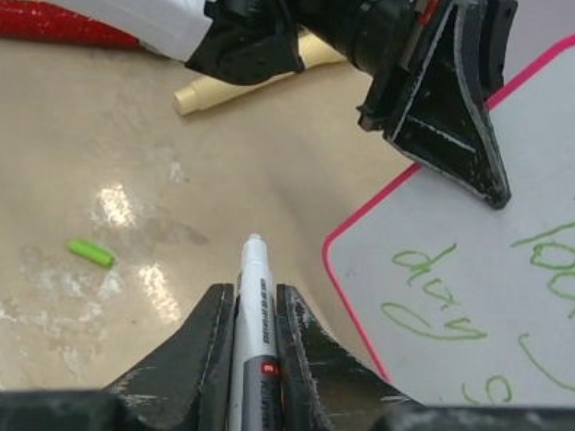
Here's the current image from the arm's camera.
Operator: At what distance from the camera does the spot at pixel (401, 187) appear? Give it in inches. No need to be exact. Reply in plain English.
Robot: Its depth is about 16 inches.
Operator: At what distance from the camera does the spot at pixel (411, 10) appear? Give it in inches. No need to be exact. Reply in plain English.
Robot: Its depth is about 13 inches.
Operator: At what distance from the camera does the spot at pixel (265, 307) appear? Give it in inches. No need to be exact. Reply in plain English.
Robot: Its depth is about 5 inches.
